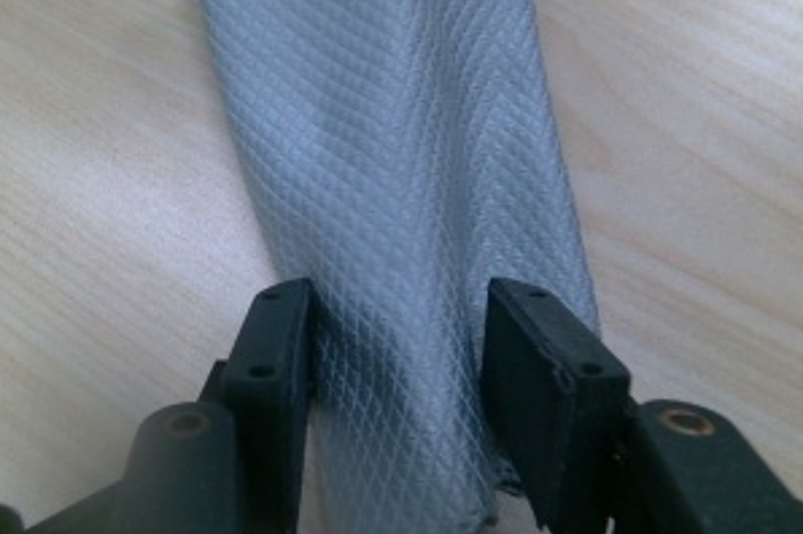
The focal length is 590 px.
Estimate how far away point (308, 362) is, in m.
0.090
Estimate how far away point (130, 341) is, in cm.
11.4
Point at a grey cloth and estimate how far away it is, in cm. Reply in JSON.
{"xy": [381, 60], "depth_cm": 9.9}
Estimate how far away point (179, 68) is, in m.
0.133
